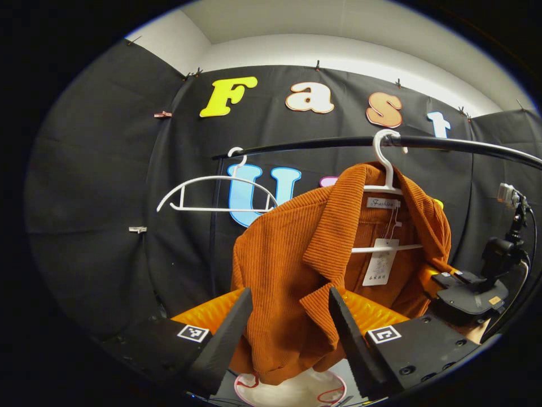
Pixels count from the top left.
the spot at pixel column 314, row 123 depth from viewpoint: 71.0 centimetres
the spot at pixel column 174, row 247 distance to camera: 87.6 centimetres
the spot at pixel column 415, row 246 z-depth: 18.4 centimetres
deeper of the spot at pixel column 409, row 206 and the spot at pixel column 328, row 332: The spot at pixel column 409, row 206
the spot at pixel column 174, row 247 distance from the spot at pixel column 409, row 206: 103.8 centimetres
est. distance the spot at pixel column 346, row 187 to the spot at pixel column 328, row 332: 18.7 centimetres
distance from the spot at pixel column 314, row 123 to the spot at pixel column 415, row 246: 70.7 centimetres
